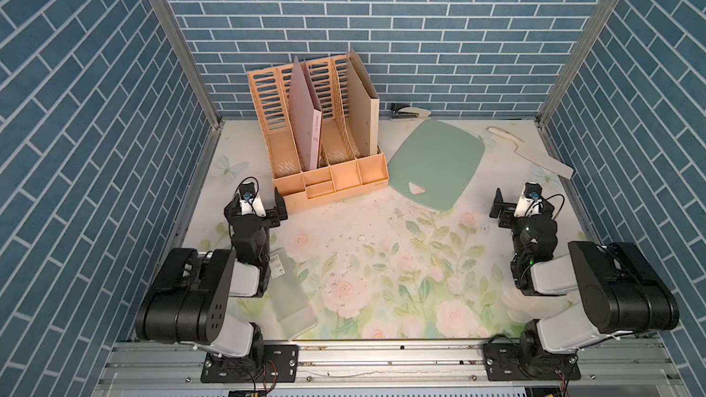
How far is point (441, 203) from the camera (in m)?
1.017
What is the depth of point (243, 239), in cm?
67.8
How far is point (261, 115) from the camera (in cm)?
109.6
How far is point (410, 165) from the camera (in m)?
1.102
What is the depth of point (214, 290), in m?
0.466
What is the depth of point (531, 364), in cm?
68.8
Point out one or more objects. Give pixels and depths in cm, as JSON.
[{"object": "black white stapler", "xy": [397, 110], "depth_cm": 122.3}, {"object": "pink folder", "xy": [307, 134], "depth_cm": 92.1}, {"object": "beige folder", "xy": [363, 119], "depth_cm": 97.4}]
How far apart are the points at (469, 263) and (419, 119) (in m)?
0.527
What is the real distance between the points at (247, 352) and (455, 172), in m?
0.750
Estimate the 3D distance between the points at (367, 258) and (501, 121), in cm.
72.0
